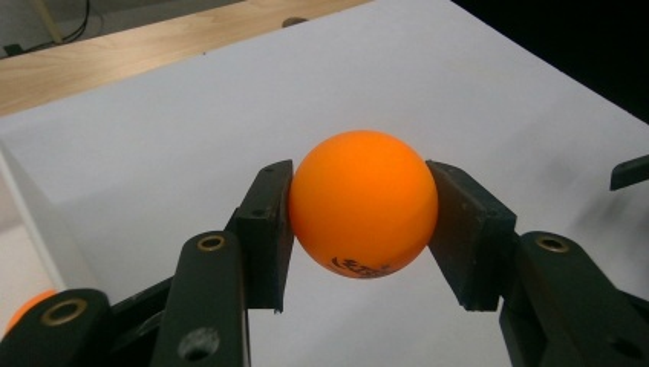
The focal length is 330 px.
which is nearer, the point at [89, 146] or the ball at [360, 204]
the ball at [360, 204]
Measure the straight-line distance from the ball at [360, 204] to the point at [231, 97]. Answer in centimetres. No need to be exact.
approximately 28cm
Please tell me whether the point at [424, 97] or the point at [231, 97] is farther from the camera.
the point at [424, 97]
